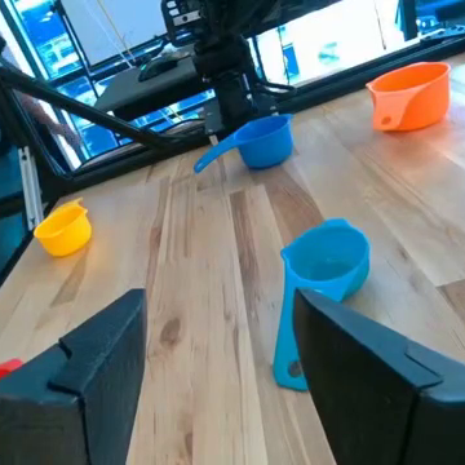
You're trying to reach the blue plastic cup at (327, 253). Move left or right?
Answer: Right
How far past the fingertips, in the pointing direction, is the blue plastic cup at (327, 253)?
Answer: 20.4 centimeters
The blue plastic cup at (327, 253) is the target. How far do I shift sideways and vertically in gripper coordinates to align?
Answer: 10.0 centimeters right and 7.3 centimeters down
